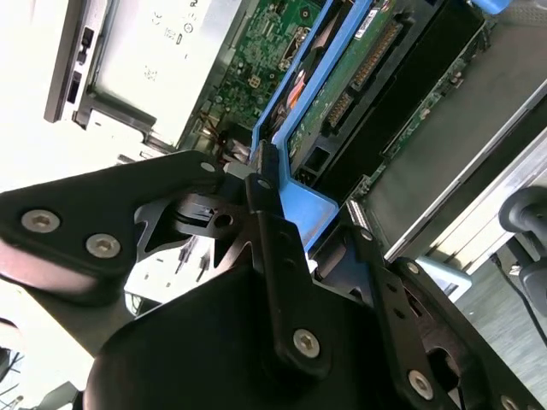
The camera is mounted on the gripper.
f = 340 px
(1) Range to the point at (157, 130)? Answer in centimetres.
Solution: I'd say 28.8 centimetres.
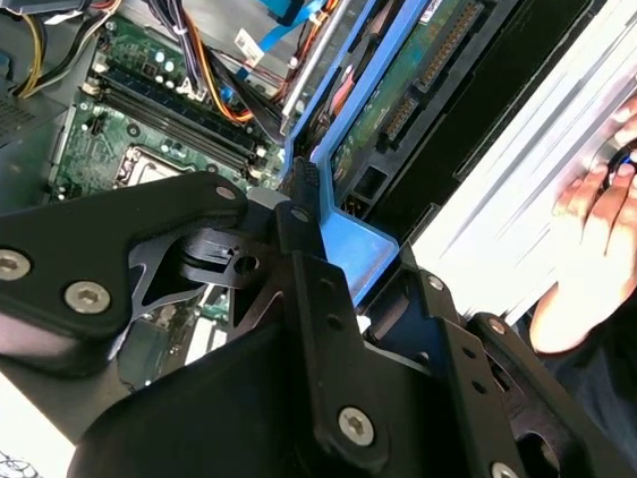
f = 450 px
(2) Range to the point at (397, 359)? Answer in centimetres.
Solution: I'd say 9.5 centimetres.
